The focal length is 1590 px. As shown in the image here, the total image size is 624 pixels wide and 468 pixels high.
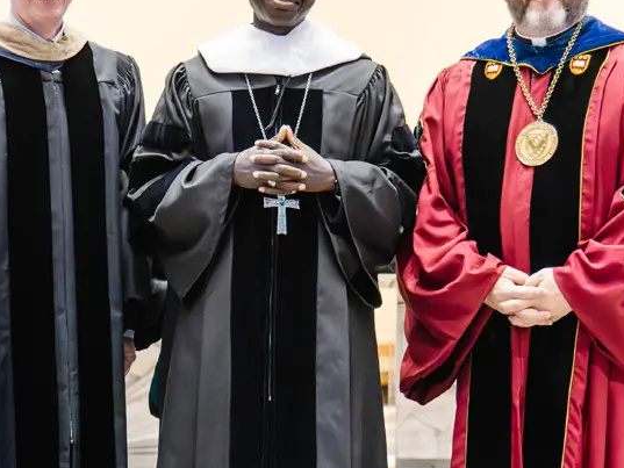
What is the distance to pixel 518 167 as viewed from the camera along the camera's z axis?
350 centimetres

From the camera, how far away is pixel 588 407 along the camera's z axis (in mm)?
3430

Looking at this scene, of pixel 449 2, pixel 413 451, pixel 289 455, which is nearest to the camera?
pixel 289 455

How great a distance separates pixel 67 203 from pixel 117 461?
0.57m

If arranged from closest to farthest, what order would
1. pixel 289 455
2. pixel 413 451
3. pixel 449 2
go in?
1. pixel 289 455
2. pixel 413 451
3. pixel 449 2

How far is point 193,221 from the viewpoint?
3291 millimetres

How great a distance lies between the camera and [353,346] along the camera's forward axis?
3384 millimetres

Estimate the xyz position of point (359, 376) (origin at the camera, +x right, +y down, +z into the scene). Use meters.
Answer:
(0.10, 0.30, 3.38)

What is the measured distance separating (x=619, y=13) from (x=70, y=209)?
9.62 m

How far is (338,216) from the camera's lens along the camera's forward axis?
335cm

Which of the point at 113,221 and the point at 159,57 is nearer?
the point at 113,221

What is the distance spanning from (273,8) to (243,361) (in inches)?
29.5

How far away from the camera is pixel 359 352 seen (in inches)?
133

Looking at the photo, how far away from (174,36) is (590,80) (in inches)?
370

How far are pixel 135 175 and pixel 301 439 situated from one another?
26.2 inches

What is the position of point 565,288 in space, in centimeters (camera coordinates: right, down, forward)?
(53, 11, 335)

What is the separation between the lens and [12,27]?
3547 millimetres

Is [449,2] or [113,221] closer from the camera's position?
[113,221]

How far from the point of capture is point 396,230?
133 inches

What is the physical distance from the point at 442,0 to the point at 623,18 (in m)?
1.41

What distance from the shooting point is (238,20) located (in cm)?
1280

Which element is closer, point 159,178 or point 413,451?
point 159,178

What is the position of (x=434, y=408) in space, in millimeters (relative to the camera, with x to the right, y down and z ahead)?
(415, 594, 5413)
